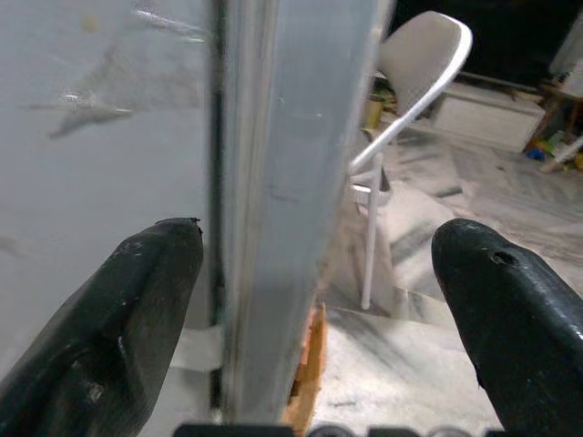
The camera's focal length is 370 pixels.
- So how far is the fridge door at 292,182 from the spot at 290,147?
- 1.1 cm
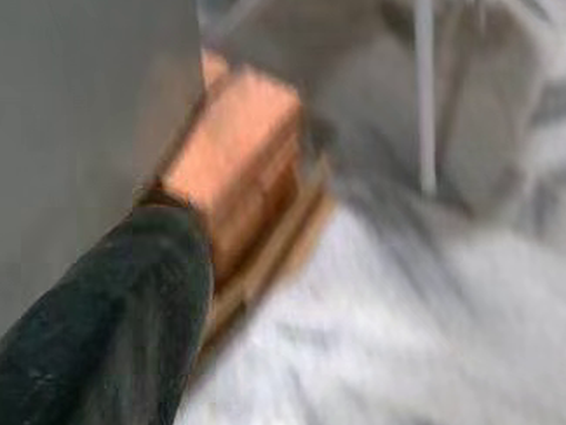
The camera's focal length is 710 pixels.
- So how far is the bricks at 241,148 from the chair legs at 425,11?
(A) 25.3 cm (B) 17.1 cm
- (A) 25.3 cm
